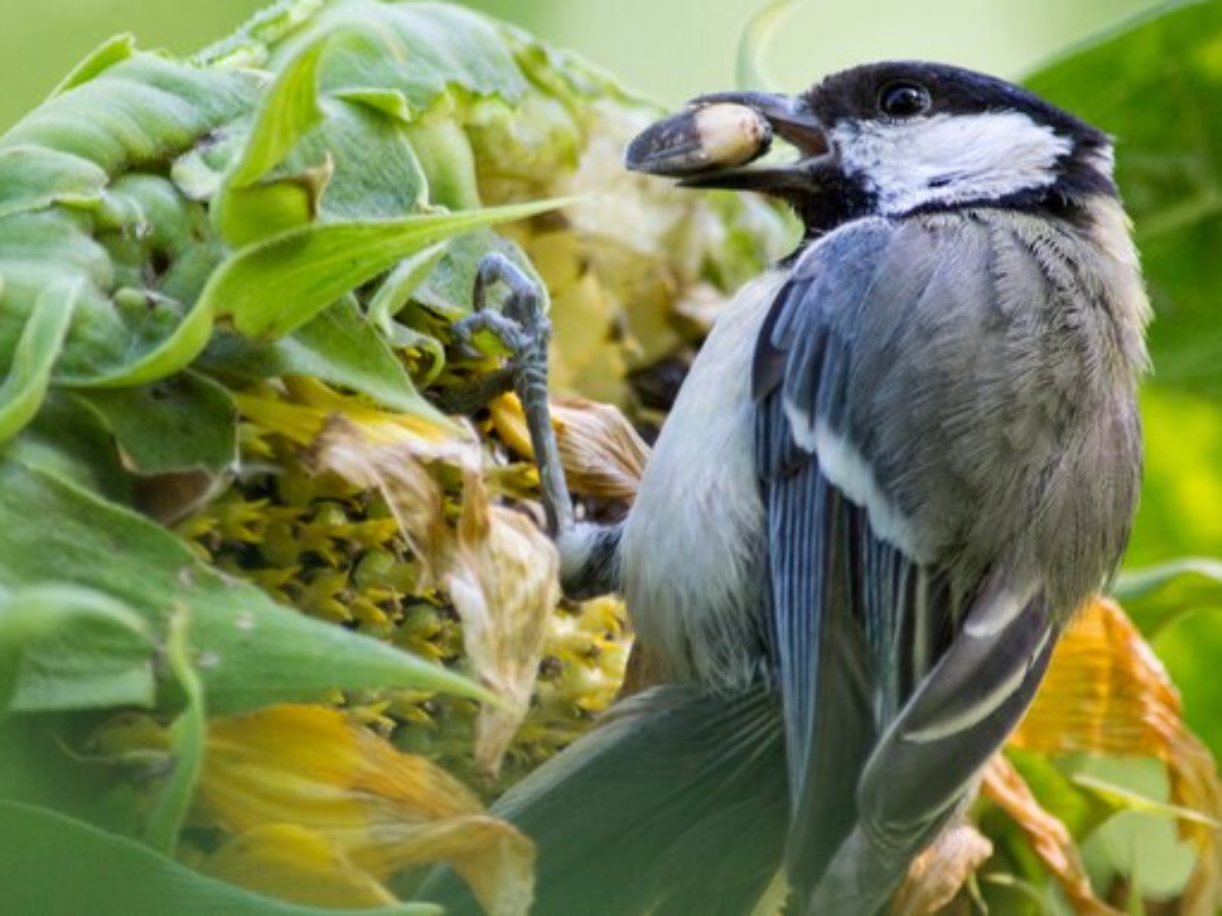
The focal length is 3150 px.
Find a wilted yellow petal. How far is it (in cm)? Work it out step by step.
Pixel: (467, 565)
Edge pixels: (338, 417), (529, 699)
Size in pixels = √((529 - 338)² + (699 - 417)²) = 341 px
Actual size ≈ 2.9 cm
Depth = focal length · actual size / size in pixels = 3150 · 2.9 / 341 = 26.8 cm
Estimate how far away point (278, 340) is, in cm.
25.7
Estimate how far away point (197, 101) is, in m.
0.27
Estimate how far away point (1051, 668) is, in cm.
31.6
